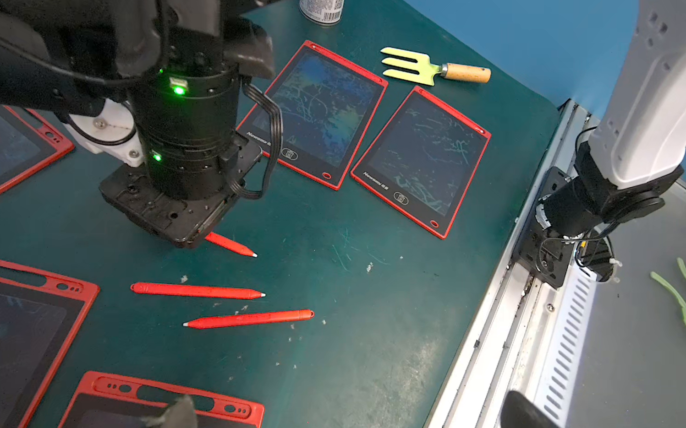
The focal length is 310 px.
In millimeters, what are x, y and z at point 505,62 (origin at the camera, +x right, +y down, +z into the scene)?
(320, -278, 610)

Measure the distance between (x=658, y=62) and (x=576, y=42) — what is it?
0.404 metres

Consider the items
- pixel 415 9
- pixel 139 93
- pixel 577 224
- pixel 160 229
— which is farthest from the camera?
pixel 415 9

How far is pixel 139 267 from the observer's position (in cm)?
28.3

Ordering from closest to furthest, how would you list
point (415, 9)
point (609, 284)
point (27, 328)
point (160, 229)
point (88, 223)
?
point (160, 229) → point (27, 328) → point (88, 223) → point (609, 284) → point (415, 9)

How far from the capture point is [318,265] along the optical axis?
12.79 inches

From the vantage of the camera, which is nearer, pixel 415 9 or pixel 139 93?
pixel 139 93

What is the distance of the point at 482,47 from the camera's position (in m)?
0.616

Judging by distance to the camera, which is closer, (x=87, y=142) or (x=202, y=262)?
(x=87, y=142)

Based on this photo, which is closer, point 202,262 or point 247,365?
point 247,365

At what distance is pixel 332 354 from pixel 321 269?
0.078m

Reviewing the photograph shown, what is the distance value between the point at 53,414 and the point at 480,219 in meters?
0.457

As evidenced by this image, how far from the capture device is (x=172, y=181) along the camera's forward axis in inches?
7.86

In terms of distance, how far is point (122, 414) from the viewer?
9.11 inches

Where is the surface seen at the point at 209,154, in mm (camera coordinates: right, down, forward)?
(-80, -33, 187)

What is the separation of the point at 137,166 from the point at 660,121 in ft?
1.312

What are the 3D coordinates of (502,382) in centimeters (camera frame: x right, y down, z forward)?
(16.7, 16.6, 31.5)

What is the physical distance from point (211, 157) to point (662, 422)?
537 millimetres

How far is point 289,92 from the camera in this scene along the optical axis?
1.404 ft

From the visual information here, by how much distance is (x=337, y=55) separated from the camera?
0.487m

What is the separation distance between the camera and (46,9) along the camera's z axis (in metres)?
0.108

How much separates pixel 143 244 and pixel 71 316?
0.074 metres

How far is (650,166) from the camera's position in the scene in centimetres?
28.5
